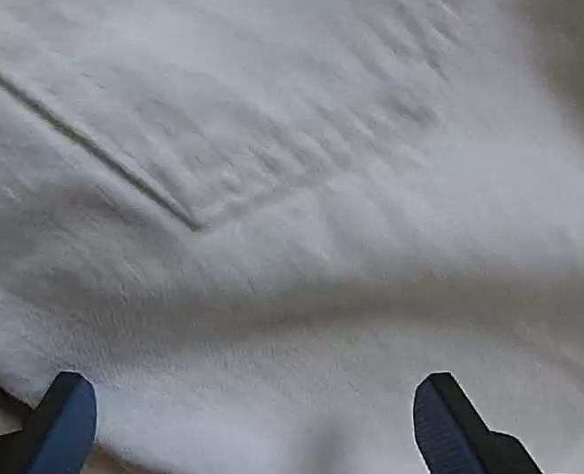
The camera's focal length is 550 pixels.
What's the z-distance of the point at <261, 175> from the camera?
A: 34.7 centimeters
B: 57.5 centimeters
C: 20.9 centimeters
D: 12.6 centimeters
D

I want to know how far the point at <53, 23> is from the camera.
A: 1.8 centimeters
B: 5.8 centimeters
C: 3.3 centimeters
D: 10.4 centimeters
D

How far away from the viewer does the point at <261, 199> sit?
A: 7.7 centimeters
B: 12.7 centimeters
B

the depth at the point at <412, 227>?
A: 9.1 centimeters
B: 6.0 centimeters
C: 13.9 centimeters
D: 21.1 centimeters
C

